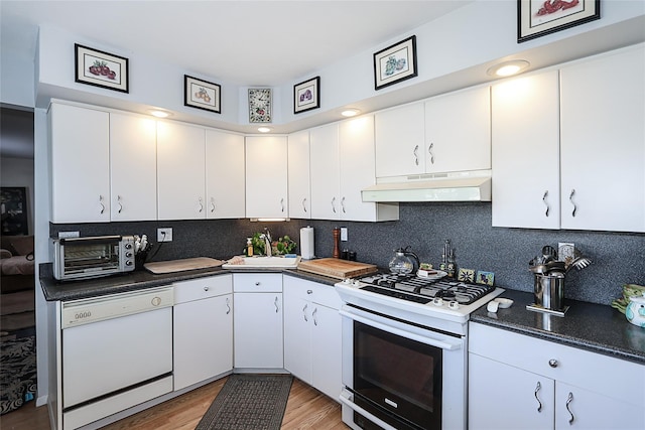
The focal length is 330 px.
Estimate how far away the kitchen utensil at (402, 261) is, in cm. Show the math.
Edge pixels: (389, 262), (420, 262)
Actual size ≈ 22.6 cm
Size in pixels = 420 − 389 = 31 px
Distance from the camera = focal length × actual size / size in pixels = 330 × 22.6 / 31 = 240.6 cm
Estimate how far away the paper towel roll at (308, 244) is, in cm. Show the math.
Edge pixels: (306, 226), (307, 259)
Actual size ≈ 31.8 cm
Size in pixels = √((307 − 306)² + (259 − 226)²) = 33 px
Distance from the camera = focal length × actual size / size in pixels = 330 × 31.8 / 33 = 318.0 cm
